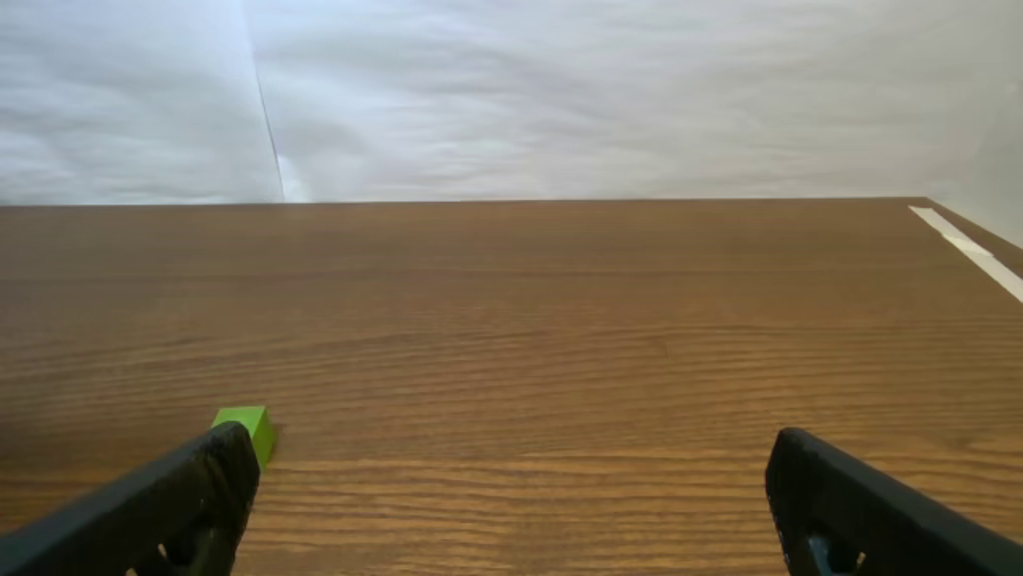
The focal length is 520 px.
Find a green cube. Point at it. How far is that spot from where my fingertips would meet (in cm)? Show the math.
Where the fingertips would meet: at (514, 449), depth ≈ 9.8 cm
Green cube: at (258, 418), depth ≈ 30.2 cm
Ahead = object depth − fingertip depth = 30.2 − 9.8 = 20.4 cm
Right of the fingertips ≈ -14.8 cm
Down from the fingertips ≈ 4.3 cm
Straight-line distance = √(ahead² + right² + down²) = √(20.4² + (-14.8)² + 4.3²) = 25.6 cm
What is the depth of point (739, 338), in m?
0.408
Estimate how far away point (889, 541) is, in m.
0.064
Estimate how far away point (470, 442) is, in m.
0.322
